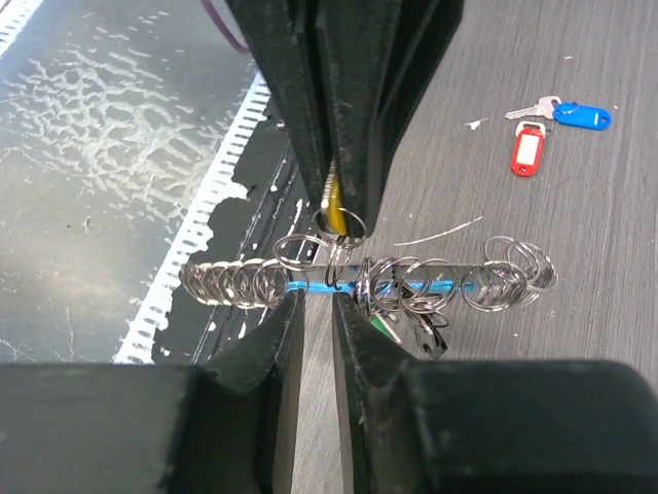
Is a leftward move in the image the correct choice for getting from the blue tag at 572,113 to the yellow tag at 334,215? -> Yes.
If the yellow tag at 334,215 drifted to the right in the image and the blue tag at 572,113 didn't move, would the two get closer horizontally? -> Yes.
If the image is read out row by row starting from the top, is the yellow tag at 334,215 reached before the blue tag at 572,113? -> No.
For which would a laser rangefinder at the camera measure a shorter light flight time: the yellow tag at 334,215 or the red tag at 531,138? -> The yellow tag.
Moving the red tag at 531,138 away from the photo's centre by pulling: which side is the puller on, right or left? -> Right.
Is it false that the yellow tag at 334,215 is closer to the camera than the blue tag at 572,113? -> No.
